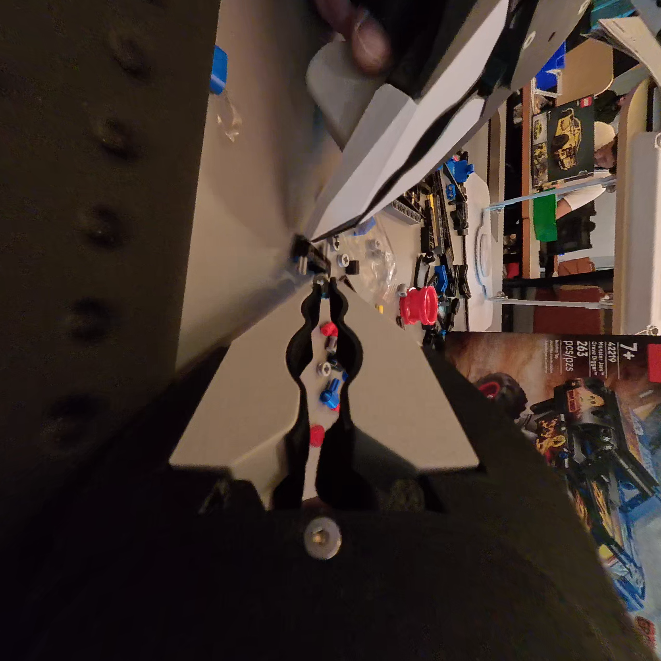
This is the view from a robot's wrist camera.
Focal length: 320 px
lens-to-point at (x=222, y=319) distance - 12.2 cm.
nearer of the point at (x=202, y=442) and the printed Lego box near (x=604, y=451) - The point at (x=202, y=442).
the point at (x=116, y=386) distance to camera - 7.7 cm.
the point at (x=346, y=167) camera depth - 12.1 cm.
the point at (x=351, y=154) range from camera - 11.9 cm.
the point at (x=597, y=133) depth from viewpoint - 159.5 cm.
